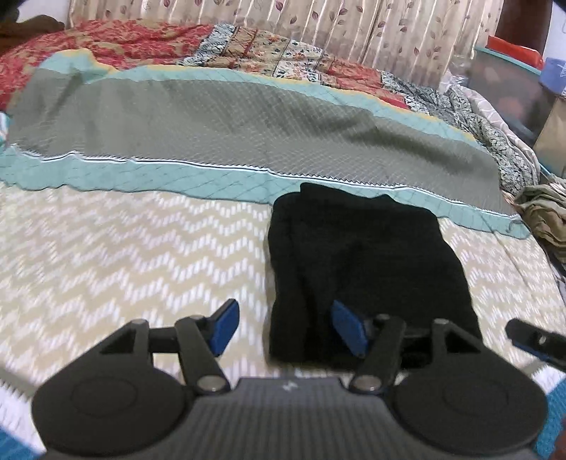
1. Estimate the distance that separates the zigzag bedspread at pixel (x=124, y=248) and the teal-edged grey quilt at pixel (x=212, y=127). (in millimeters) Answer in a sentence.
The estimated distance from the teal-edged grey quilt at pixel (x=212, y=127) to the zigzag bedspread at pixel (x=124, y=248) is 302 mm.
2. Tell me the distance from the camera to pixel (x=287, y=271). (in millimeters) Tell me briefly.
Pixel (x=287, y=271) appears at a camera distance of 214 mm.
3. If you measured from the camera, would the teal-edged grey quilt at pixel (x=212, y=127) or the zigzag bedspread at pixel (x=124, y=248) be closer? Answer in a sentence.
Comparing the teal-edged grey quilt at pixel (x=212, y=127) and the zigzag bedspread at pixel (x=124, y=248), the smaller distance from the camera belongs to the zigzag bedspread.
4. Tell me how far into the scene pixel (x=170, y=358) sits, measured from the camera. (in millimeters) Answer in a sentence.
In this image, the depth of pixel (x=170, y=358) is roughly 172 mm.
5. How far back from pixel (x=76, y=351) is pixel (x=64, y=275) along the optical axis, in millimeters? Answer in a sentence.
Along the viewing axis, pixel (x=64, y=275) lies beyond pixel (x=76, y=351) by 43 mm.
